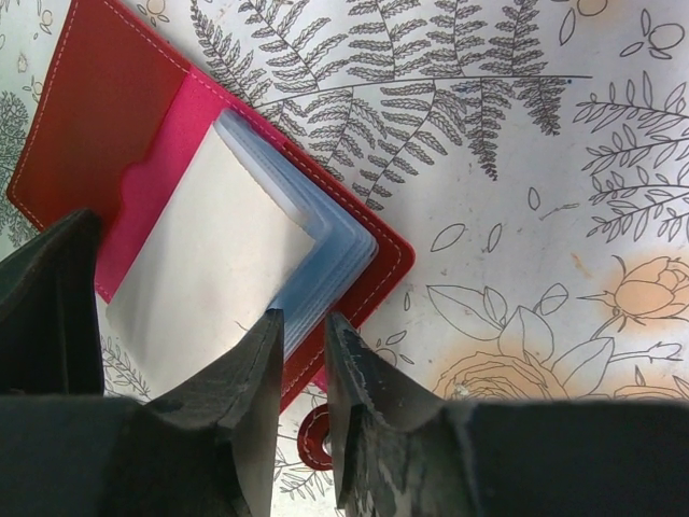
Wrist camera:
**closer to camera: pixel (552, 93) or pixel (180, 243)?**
Pixel (552, 93)

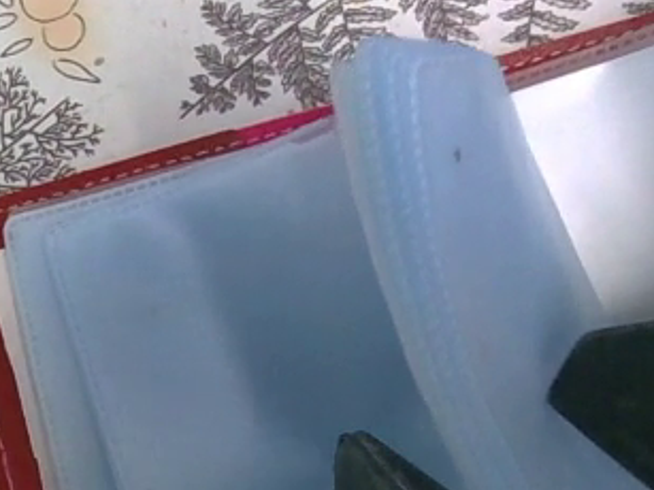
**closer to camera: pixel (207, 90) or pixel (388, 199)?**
Pixel (388, 199)

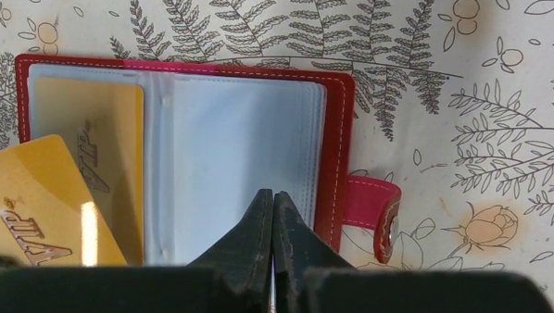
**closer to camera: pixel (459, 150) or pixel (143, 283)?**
Pixel (143, 283)

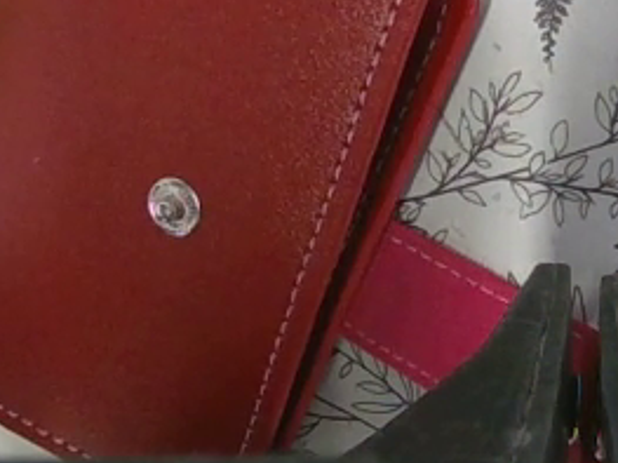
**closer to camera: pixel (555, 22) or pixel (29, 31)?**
Pixel (555, 22)

